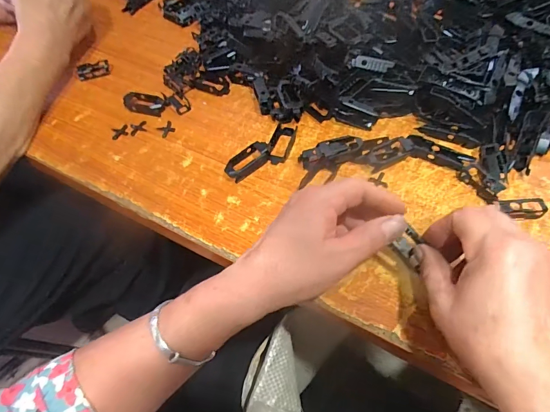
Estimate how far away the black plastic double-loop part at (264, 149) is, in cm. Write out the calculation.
Opposite edges: (228, 177), (295, 129)
Real span ≈ 8.5 cm
Apparent span = √((295 - 228)² + (177 - 129)²) = 82 px
Focal length ≈ 360 px
Depth = focal length · real span / apparent span = 360 · 8.5 / 82 = 37.3 cm
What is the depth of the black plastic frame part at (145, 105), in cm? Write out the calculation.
Opposite edges: (122, 100), (165, 108)
Real span ≈ 5.0 cm
Apparent span = √((165 - 122)² + (108 - 100)²) = 44 px
Depth = focal length · real span / apparent span = 360 · 5.0 / 44 = 40.9 cm
